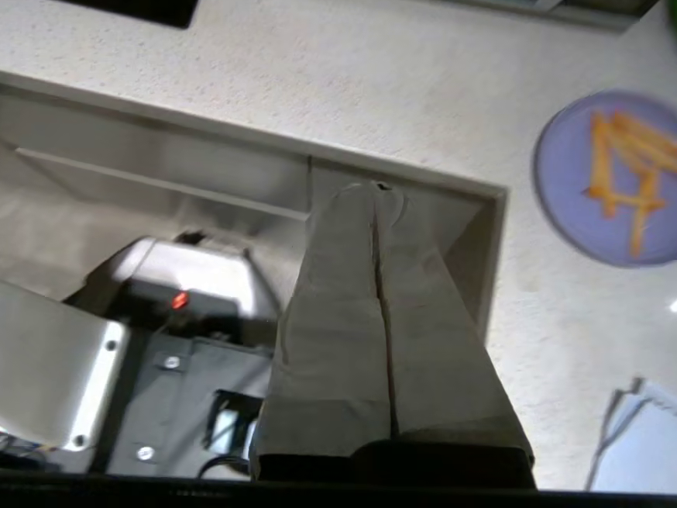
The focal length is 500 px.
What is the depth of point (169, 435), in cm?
50.0
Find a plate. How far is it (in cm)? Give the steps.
Location: (627, 178)
Opposite edges: (620, 91), (632, 266)
Size in the image = sqrt((632 - 620)**2 + (266 - 91)**2) = 175 px
Real size ~ 20.3 cm
Depth = focal length * real size / size in the image = 500 * 20.3 / 175 = 58.0 cm
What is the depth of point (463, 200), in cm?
58.9
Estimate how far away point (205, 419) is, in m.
0.503
